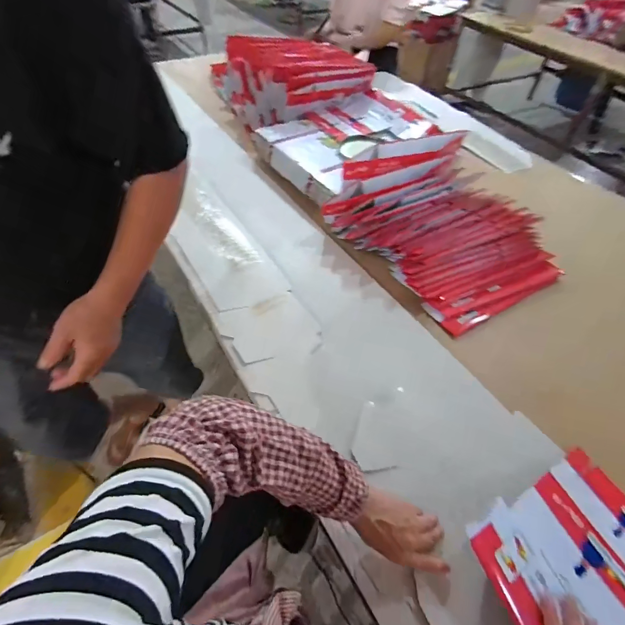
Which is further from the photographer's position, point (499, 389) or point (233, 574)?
point (499, 389)

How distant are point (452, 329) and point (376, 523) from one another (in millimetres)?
438

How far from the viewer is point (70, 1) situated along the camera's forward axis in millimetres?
504

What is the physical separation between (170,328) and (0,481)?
32.73 inches

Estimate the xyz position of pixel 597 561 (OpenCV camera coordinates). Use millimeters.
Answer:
(390, 342, 488)

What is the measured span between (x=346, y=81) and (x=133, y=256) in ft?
3.54

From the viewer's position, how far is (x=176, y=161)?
1.708 feet

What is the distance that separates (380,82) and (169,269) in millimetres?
1392

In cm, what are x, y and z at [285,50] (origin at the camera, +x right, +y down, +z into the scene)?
(-9.9, -95.0, 129.1)

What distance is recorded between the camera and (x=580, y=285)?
3.360ft

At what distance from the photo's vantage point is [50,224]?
64.8 cm

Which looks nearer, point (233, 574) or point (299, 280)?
point (233, 574)

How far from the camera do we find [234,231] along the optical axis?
3.019 ft

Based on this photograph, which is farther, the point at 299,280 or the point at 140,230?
the point at 299,280

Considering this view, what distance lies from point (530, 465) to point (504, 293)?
0.39 meters

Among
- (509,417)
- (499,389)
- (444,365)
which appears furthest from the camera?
(499,389)

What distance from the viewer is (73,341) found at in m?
0.48

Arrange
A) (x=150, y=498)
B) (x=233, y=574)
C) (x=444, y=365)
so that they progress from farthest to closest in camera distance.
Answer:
(x=444, y=365) > (x=233, y=574) > (x=150, y=498)

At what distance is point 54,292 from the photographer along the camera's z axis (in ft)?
2.29

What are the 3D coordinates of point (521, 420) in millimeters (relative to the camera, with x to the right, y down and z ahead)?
(350, 181, 599)

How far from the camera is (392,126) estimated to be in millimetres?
1191

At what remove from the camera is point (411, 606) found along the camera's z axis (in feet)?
1.50

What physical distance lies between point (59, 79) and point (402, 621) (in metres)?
0.91
